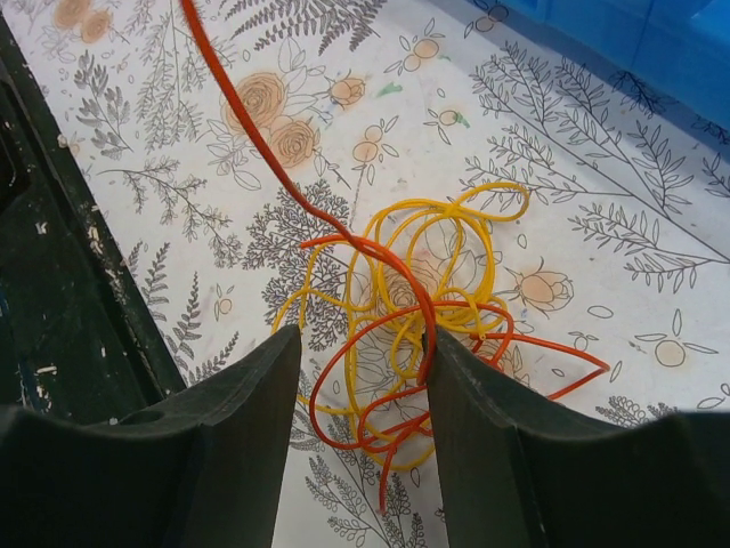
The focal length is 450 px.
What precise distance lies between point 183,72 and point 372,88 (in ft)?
0.43

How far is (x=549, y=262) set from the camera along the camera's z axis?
0.18 metres

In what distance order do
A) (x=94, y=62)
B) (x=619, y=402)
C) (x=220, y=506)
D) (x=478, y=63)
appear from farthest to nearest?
(x=94, y=62), (x=478, y=63), (x=619, y=402), (x=220, y=506)

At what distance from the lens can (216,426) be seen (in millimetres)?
68

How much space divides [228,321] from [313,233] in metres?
0.06

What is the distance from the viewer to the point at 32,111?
1.089ft

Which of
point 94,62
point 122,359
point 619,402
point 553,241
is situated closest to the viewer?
point 619,402

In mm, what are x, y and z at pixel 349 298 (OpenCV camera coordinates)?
(-7, 9, 200)

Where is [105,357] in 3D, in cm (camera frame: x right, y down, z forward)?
(-14.3, 4.3, 24.5)

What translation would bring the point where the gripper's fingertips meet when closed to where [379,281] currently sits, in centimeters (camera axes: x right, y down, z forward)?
(0.7, -1.8, 4.2)

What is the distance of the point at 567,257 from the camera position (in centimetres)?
17.4

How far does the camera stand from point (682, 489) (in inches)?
1.31

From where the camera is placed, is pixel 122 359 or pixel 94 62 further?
pixel 94 62

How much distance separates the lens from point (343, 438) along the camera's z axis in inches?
7.26

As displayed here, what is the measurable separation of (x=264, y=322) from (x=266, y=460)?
116 mm

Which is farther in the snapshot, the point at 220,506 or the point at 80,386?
the point at 80,386

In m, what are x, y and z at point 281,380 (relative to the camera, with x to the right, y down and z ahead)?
(-0.022, 0.026, 0.116)

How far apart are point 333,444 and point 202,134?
0.615ft

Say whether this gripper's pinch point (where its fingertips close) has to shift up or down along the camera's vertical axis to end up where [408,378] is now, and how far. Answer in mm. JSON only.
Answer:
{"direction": "down", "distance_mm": 21}

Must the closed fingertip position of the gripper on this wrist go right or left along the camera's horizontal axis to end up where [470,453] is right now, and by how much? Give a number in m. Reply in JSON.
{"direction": "right", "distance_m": 0.021}

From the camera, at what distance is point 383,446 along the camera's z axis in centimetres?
17.7

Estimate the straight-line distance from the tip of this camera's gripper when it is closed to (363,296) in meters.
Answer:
0.05

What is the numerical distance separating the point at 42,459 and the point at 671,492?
2.00 inches

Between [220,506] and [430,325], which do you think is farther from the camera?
[430,325]

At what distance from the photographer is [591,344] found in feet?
0.54

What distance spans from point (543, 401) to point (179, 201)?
22.6cm

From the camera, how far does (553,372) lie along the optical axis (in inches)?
6.49
